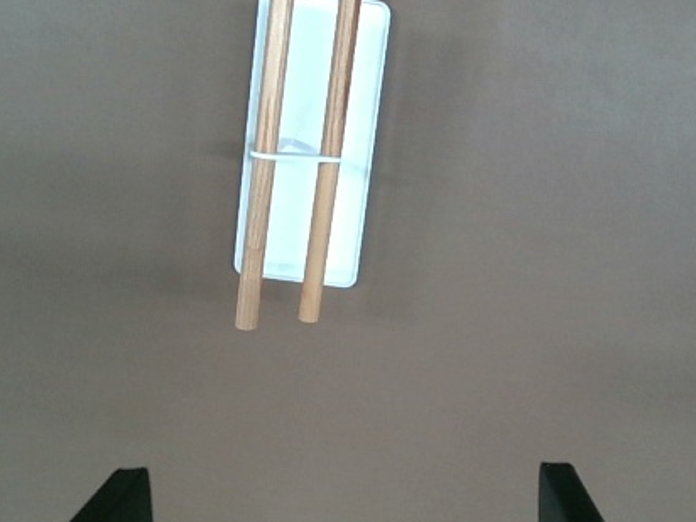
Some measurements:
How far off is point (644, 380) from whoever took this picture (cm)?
59.6 centimeters.
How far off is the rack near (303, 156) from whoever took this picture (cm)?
44.0 centimeters.
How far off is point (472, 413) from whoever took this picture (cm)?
60.7 centimeters.
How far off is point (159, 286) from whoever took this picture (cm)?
58.4 centimeters.
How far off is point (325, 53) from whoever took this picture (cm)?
51.5 centimeters.
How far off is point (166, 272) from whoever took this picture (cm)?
58.1 centimeters.
